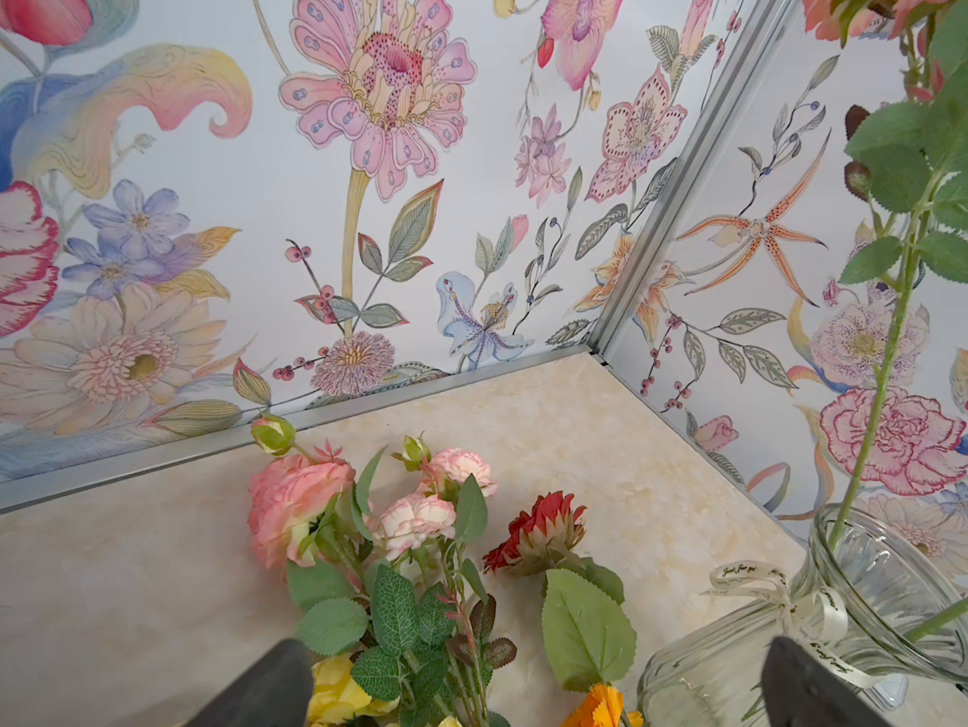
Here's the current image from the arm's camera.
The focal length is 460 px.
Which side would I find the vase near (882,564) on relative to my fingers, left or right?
Right
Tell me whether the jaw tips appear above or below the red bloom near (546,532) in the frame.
Below
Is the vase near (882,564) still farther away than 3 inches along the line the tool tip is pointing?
Yes
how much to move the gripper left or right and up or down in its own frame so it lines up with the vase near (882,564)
Right: 21.2 centimetres, down: 12.4 centimetres
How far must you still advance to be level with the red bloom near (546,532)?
About 23.1 centimetres
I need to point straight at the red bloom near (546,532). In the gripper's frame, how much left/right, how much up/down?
Right: 0.7 centimetres, down: 17.1 centimetres
